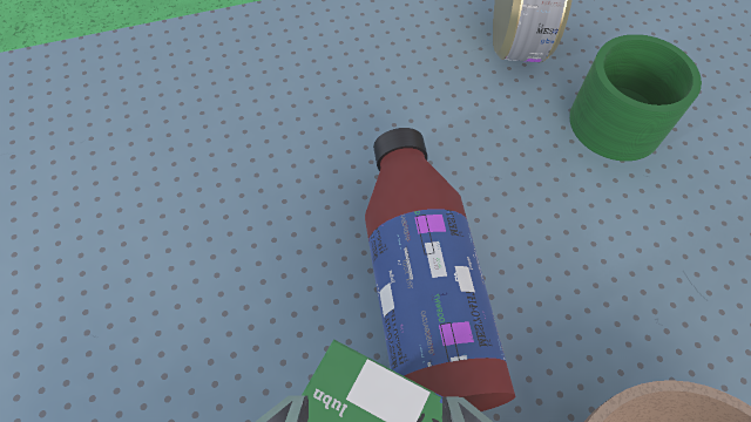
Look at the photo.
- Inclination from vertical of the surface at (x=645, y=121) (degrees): 0
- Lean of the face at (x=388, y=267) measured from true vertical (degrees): 38
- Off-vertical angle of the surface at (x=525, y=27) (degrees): 12
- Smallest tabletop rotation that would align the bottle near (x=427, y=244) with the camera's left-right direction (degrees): 81
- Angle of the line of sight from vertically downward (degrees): 30
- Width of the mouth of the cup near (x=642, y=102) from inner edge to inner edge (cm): 5.2
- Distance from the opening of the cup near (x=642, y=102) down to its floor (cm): 4.2
